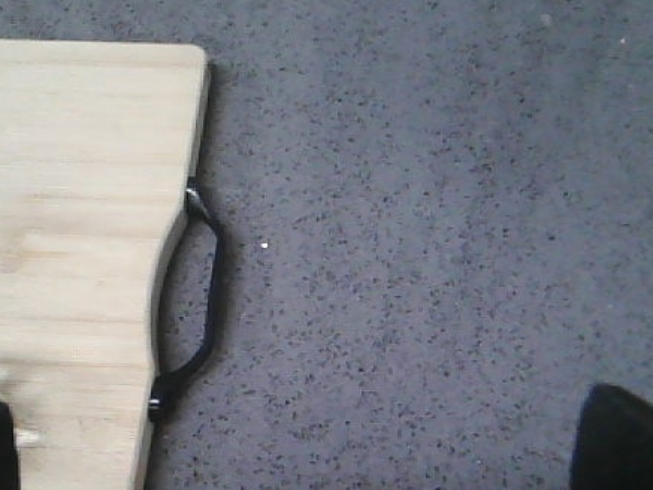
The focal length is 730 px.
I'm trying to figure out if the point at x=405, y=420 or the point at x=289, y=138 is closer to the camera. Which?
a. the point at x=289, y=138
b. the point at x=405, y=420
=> b.
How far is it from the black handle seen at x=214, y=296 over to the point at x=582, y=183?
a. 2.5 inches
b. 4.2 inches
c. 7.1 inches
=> c.
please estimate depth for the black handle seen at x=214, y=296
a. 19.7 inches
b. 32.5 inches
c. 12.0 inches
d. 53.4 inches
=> c.
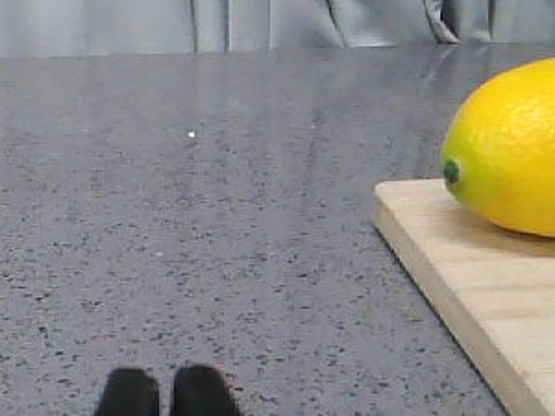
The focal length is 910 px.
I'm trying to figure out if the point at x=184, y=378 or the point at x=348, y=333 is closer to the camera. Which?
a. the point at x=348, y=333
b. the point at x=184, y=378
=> b.
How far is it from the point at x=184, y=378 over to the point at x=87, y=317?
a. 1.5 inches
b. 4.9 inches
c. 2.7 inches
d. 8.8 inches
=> d.
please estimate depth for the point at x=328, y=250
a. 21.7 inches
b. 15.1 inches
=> b.
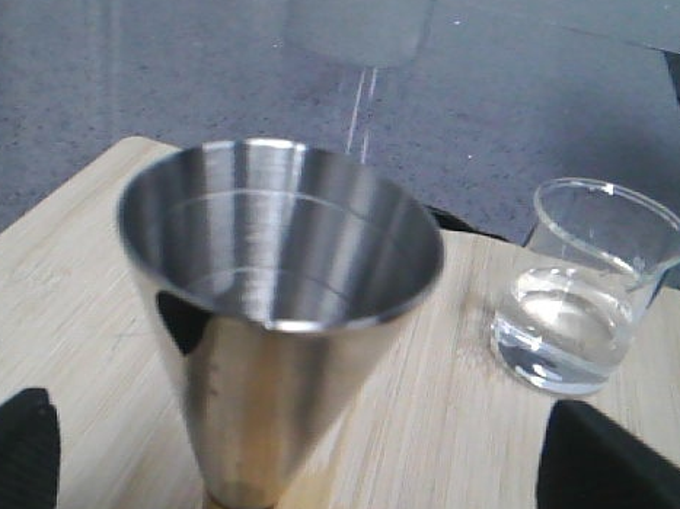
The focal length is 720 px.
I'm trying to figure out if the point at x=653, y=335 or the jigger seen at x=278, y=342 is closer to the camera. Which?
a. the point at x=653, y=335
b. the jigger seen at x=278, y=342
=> b.
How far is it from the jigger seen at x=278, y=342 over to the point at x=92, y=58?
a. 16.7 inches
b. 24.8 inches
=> a.
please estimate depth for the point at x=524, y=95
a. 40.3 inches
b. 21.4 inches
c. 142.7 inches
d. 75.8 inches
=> b.
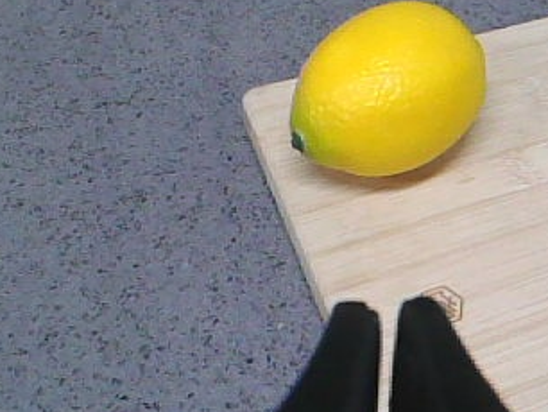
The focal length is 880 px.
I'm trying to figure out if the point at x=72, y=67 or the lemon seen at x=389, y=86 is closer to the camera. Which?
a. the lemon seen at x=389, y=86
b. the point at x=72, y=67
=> a.
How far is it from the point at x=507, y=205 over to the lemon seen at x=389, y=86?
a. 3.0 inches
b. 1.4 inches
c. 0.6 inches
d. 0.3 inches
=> a.
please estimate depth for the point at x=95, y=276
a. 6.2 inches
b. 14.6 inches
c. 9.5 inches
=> b.
